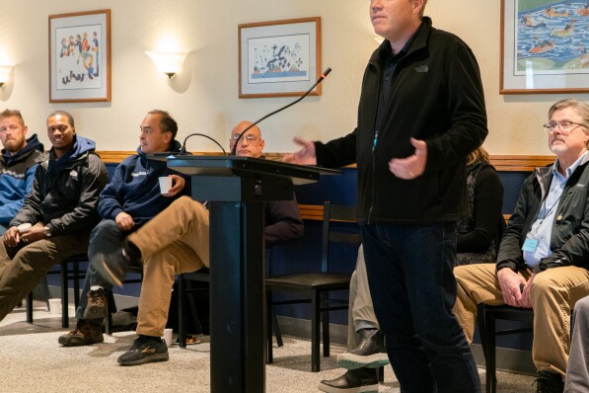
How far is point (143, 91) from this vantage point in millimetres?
6804

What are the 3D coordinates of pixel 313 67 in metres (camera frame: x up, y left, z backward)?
(0.73, -0.11, -5.83)

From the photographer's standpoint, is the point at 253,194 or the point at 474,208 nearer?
the point at 253,194

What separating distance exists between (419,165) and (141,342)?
269cm

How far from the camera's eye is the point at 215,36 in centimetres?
638

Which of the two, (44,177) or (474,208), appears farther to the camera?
(44,177)

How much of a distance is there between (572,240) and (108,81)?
391 centimetres

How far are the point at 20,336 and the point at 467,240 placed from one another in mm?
2784

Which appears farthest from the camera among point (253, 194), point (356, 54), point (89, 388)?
point (356, 54)

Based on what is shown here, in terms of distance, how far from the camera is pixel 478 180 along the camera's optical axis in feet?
15.1

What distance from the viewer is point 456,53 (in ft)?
10.0

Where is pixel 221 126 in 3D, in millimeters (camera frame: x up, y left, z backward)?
(429, 450, -6345)

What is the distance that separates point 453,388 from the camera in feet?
10.3

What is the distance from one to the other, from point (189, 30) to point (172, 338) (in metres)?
2.02

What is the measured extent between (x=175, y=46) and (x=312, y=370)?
2621mm

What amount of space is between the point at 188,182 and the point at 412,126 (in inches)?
106

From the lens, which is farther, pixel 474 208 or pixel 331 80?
pixel 331 80

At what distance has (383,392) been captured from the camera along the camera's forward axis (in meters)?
4.44

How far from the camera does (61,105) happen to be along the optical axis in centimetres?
742

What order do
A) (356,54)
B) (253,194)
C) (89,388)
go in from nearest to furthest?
(253,194) < (89,388) < (356,54)

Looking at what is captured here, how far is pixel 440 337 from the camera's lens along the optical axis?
10.1ft

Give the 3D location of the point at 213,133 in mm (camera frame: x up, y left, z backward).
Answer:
(388, 501, -6374)

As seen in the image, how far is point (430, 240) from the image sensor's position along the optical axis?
3038mm
